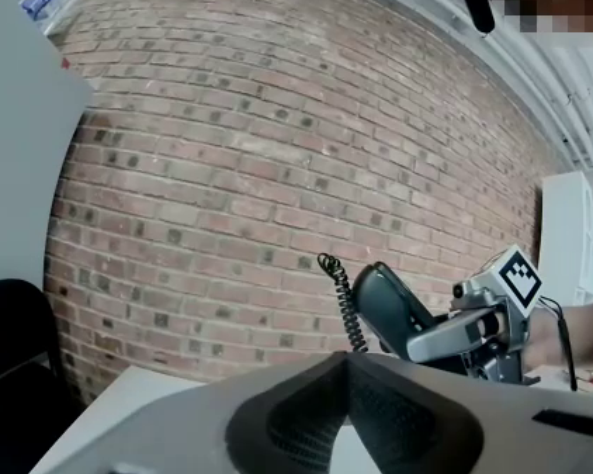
* **the handset z distance from camera (inches):** 7.6
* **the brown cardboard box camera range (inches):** no brown cardboard box visible
